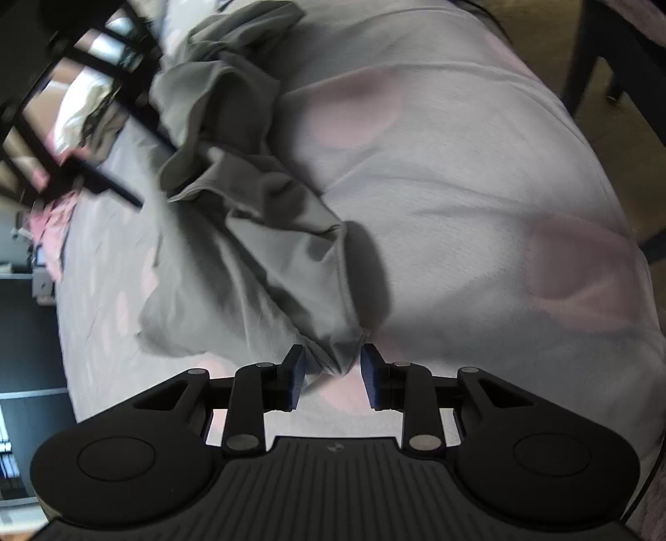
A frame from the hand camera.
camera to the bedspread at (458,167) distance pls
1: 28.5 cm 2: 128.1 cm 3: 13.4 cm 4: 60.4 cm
3: 13.4 cm
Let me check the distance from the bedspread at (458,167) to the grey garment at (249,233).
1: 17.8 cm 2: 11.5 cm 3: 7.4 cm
2: 11.5 cm
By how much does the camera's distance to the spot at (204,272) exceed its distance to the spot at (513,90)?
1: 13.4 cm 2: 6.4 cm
2: 6.4 cm
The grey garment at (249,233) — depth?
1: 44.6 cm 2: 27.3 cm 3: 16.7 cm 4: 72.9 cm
3: 16.7 cm
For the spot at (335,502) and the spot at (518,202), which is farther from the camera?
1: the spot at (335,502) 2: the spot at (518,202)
2: the spot at (518,202)
